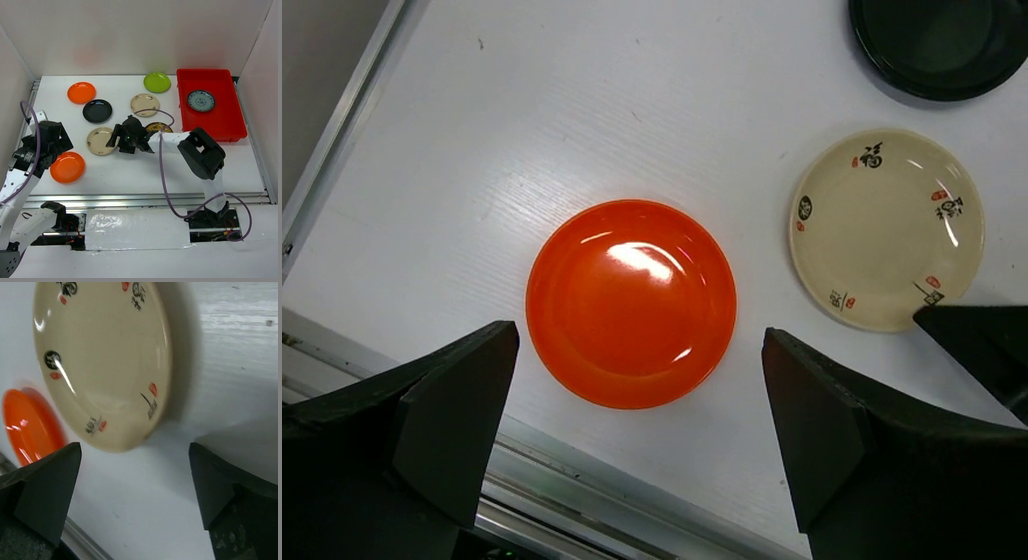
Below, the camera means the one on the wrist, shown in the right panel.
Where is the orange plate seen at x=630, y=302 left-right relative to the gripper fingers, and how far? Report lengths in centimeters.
1.3cm to the left

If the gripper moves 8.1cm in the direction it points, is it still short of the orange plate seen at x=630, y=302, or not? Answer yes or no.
yes

